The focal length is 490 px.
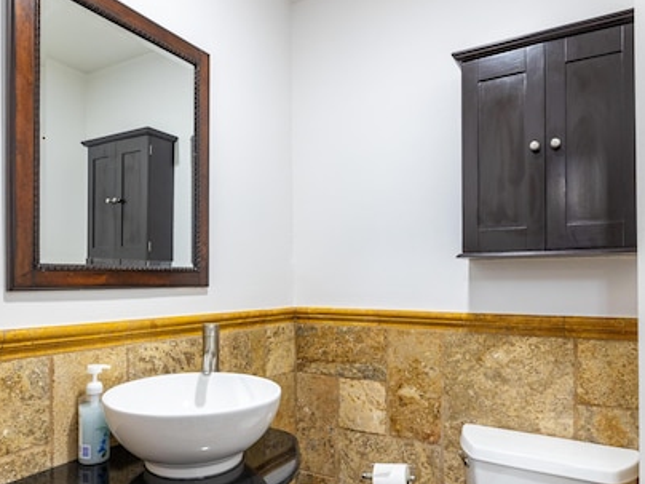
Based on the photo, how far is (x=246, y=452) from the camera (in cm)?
133

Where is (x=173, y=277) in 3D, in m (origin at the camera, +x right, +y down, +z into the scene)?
(-0.50, 0.12, 1.62)

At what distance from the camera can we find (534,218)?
1661 millimetres

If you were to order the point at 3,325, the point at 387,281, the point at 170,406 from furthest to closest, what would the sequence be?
the point at 387,281
the point at 170,406
the point at 3,325

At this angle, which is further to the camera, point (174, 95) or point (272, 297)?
point (272, 297)

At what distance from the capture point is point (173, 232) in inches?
65.4

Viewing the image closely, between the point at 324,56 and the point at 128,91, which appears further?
the point at 324,56

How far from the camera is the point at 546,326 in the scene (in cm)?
169

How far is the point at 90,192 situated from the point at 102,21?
0.50 meters

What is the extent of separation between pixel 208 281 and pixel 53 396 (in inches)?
26.0

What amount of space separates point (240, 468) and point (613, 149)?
1.44 meters

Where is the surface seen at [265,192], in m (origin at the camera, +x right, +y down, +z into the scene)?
(-0.25, -0.21, 2.14)

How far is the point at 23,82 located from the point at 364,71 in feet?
4.46

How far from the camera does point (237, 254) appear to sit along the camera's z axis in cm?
194

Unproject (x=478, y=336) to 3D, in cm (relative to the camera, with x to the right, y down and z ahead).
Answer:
(57, 35, 181)

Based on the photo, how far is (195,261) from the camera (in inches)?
67.8

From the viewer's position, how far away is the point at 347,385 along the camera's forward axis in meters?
2.05

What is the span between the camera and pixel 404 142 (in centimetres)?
205

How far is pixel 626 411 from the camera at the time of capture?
61.1 inches

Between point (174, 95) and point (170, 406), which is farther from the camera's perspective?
point (174, 95)

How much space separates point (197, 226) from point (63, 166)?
511 mm

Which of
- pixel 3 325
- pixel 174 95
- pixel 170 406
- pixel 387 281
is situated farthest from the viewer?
pixel 387 281

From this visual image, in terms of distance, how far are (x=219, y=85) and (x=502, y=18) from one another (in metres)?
1.08
